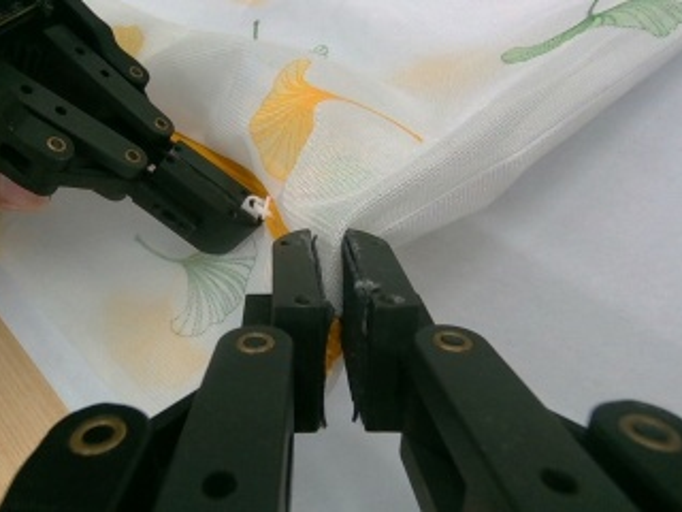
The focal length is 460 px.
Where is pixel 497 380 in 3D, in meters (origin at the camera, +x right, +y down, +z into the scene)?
(0.021, 0.017, 0.064)

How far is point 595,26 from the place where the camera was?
0.172 meters

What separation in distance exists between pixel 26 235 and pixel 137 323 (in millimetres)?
87

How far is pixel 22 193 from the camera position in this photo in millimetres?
144

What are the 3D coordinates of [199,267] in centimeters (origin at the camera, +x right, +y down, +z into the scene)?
(-5.8, 0.5, 18.6)

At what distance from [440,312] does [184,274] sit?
0.335ft

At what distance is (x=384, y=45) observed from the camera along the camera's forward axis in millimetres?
211

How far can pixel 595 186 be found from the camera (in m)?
0.170

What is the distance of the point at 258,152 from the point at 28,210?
83 mm

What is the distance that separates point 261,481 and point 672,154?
0.181m

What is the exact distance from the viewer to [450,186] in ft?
0.451

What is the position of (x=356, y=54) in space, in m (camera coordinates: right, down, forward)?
(0.007, -0.092, 0.213)

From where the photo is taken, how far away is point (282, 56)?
174 millimetres

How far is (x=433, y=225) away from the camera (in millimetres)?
144

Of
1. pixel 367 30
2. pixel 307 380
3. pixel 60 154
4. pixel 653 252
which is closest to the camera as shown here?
pixel 307 380

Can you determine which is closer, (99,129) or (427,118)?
(99,129)

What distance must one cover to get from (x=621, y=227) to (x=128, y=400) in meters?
0.188

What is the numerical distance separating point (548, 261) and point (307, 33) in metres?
0.152

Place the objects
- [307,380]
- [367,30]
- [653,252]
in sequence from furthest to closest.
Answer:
[367,30] > [653,252] > [307,380]

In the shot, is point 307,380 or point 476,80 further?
point 476,80

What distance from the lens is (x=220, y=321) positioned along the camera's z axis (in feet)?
0.573

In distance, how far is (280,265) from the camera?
92 millimetres
